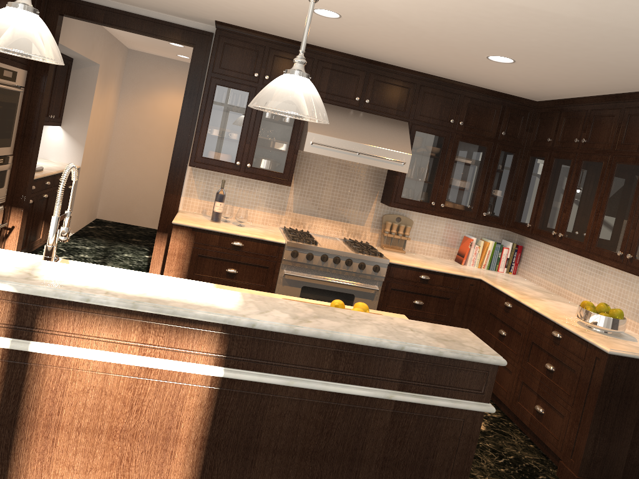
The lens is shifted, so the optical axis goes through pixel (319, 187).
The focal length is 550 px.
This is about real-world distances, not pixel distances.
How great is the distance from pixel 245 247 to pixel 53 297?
112 inches

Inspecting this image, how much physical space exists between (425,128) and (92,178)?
4748 millimetres

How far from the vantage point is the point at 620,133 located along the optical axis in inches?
159

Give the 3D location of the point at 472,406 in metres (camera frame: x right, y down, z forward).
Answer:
(0.56, 0.81, 2.04)

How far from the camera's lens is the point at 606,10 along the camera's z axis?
248 cm

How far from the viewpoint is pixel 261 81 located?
188 inches

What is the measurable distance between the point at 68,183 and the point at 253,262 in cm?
308

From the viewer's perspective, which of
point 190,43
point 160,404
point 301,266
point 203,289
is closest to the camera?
point 160,404

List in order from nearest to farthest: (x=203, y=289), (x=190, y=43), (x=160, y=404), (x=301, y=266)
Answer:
(x=160, y=404) < (x=203, y=289) < (x=301, y=266) < (x=190, y=43)

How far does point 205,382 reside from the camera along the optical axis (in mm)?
1876

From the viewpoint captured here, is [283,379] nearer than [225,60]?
Yes

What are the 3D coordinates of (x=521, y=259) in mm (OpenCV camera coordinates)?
(2012, 721, 5490)

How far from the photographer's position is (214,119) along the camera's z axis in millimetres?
4739

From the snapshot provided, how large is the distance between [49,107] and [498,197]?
16.0 ft

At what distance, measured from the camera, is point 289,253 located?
4.59 metres

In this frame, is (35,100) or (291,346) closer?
(291,346)

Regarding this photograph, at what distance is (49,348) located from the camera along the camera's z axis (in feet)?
5.79

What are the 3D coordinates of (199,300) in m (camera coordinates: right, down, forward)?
(-0.42, 0.40, 1.95)

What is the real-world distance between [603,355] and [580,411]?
40cm

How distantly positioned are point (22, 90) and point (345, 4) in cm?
278

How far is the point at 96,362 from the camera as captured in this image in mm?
1808

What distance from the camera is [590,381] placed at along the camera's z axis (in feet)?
11.2

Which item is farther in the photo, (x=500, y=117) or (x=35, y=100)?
(x=500, y=117)
